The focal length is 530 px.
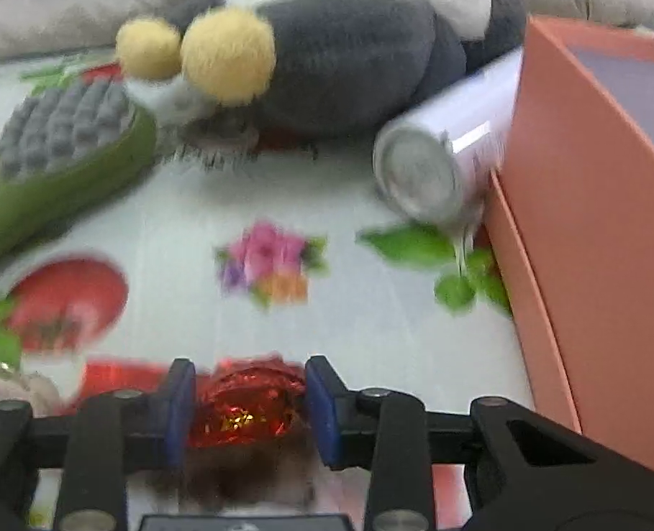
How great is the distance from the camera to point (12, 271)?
0.830ft

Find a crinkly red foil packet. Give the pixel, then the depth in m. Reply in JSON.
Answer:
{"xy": [249, 407], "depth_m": 0.136}

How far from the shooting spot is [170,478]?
0.603 feet

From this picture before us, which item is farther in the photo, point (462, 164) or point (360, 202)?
point (360, 202)

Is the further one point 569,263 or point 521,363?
point 521,363

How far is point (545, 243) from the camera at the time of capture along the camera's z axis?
0.21 meters

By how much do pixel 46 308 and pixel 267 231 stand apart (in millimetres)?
122

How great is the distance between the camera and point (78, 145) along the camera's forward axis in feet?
0.89

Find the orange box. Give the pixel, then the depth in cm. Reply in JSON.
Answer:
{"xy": [619, 200], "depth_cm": 14.8}

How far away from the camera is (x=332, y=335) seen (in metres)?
0.24

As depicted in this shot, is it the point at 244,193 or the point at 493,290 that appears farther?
the point at 244,193

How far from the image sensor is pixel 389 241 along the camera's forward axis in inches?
11.20

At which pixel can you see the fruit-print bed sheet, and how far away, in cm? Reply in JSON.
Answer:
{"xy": [166, 200], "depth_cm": 29.9}

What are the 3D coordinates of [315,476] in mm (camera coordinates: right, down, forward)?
(-2, 79, 189)

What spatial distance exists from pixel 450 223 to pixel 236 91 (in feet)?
0.45

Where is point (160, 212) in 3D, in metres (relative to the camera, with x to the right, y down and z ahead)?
(-0.094, -0.030, 0.291)

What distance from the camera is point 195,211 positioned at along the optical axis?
0.29 m

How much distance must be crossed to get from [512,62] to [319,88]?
0.16 meters

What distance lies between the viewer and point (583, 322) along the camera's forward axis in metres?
0.17

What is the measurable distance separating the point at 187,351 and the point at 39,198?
125mm
